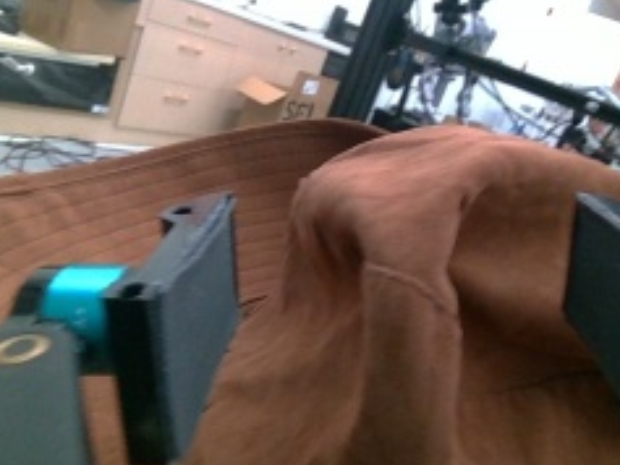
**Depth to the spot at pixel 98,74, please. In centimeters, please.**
289.0 cm

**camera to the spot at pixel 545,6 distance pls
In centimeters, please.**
527.0 cm

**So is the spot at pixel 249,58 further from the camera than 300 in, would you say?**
No

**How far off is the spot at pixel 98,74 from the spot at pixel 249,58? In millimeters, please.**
861 mm

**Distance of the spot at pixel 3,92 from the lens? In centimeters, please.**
262.9 cm

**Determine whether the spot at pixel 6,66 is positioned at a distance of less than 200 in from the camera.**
Yes

